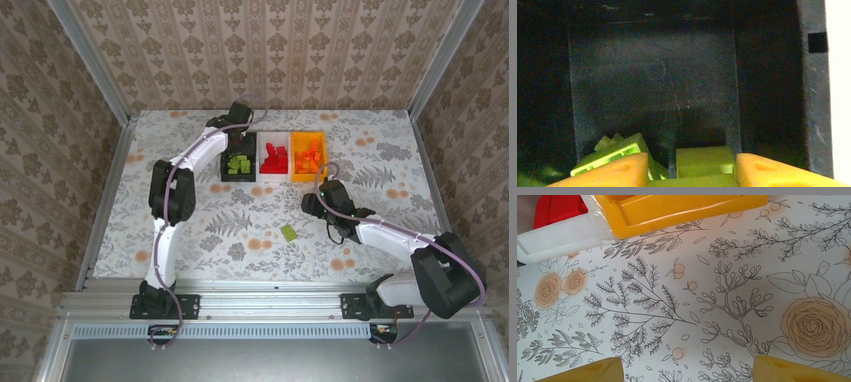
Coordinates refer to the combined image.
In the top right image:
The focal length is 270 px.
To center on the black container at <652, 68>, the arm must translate left.
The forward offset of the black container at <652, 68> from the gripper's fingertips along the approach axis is 2.8 inches.
